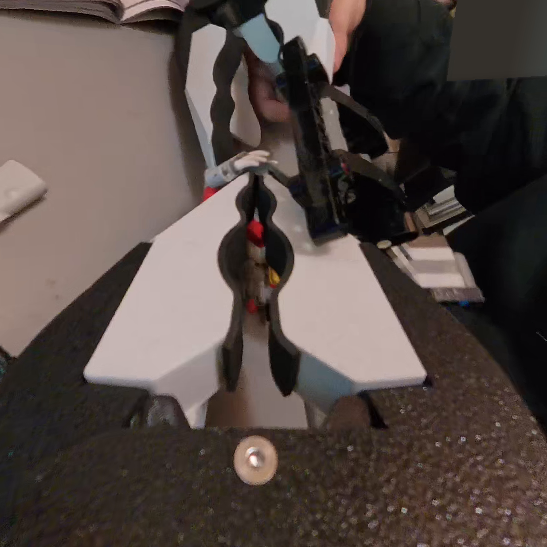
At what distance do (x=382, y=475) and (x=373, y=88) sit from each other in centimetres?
31.6

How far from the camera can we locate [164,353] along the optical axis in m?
0.071

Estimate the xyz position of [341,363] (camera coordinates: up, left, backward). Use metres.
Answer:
(-0.016, -0.012, -0.071)

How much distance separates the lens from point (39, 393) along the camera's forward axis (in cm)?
6.4

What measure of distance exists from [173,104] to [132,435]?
7.58 inches

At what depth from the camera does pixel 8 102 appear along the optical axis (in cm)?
12.4

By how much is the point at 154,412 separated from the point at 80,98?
0.151 metres

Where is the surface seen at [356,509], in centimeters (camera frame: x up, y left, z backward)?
(-2.9, -1.0, -5.2)

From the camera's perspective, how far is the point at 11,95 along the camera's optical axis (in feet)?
0.412

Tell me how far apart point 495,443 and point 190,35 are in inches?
8.79

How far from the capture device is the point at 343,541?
0.162ft

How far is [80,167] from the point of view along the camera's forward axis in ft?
0.457

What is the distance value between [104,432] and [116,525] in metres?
0.015

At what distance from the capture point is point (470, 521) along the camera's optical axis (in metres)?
0.052

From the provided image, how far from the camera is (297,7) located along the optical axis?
15.4cm

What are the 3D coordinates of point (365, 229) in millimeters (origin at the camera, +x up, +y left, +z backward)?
(19, -35, -137)

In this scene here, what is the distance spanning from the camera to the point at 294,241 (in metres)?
0.098

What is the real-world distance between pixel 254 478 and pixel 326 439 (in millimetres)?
13
